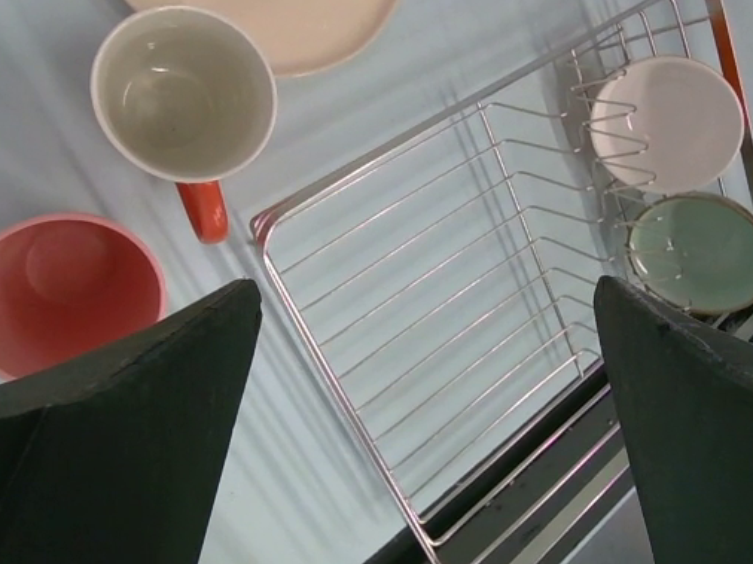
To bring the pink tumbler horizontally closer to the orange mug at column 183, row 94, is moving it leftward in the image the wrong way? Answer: yes
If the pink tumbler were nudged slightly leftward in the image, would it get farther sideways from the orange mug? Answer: yes
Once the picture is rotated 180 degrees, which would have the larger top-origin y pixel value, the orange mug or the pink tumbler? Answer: the orange mug
